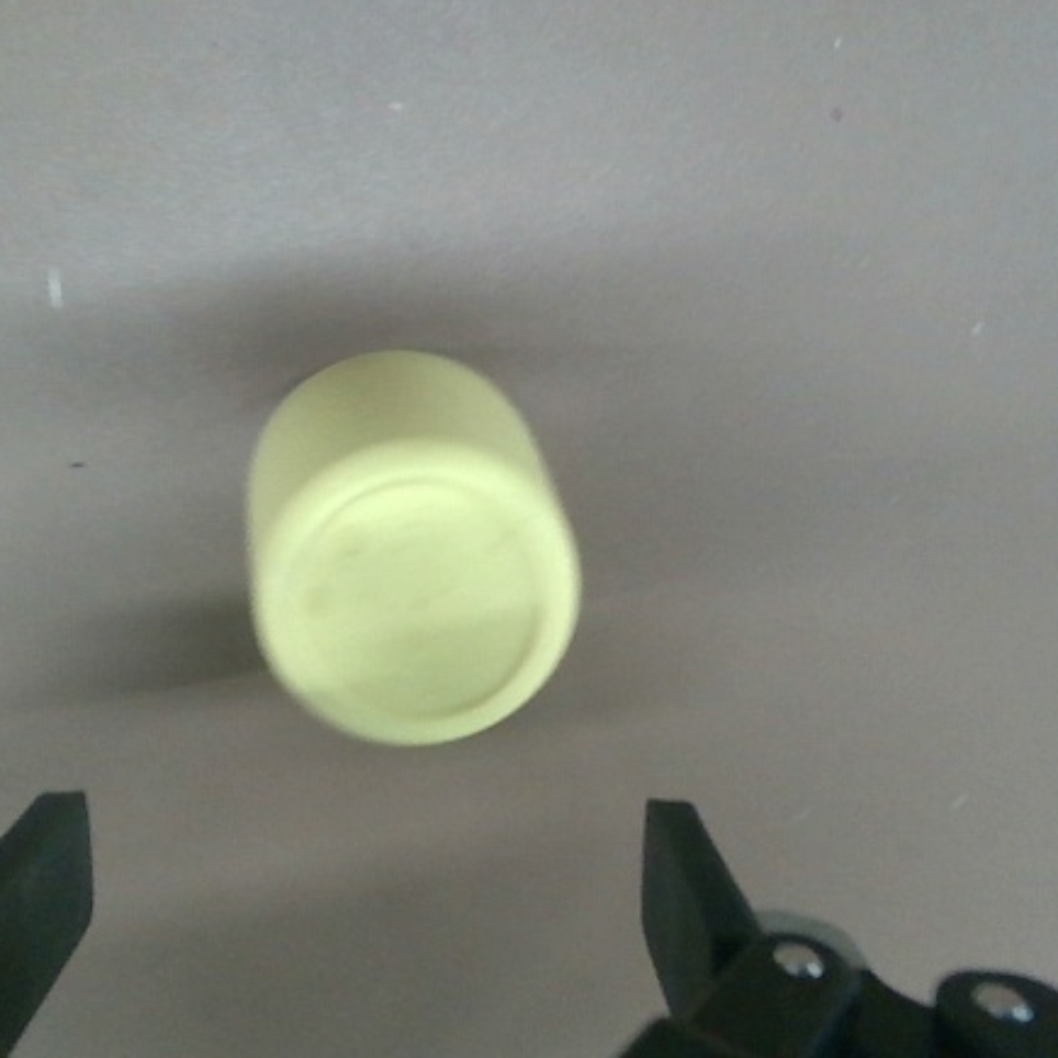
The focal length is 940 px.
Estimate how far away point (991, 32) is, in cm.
23.5
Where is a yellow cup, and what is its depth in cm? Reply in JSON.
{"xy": [414, 555], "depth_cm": 15.7}
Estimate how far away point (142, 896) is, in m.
0.261
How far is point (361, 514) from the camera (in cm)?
15.7
